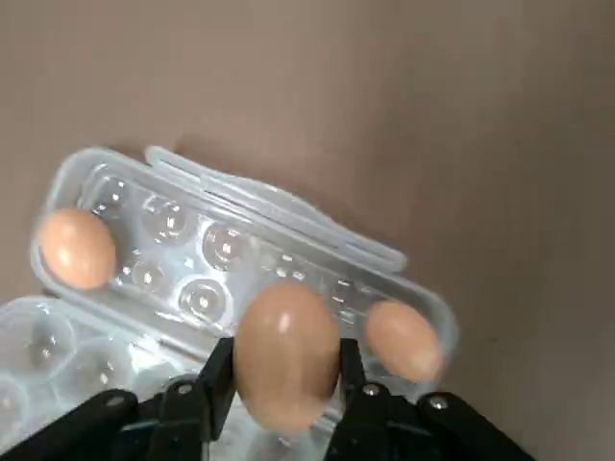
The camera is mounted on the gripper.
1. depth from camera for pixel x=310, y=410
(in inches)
5.3 inches.
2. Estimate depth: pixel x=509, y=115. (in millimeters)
277 millimeters.
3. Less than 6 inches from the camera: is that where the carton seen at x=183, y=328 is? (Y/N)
N.
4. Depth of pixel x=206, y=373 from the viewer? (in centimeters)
11.9 centimeters.
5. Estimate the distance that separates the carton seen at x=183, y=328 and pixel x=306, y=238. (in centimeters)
11.8 centimeters.
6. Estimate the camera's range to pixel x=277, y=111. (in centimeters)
28.0 centimeters.
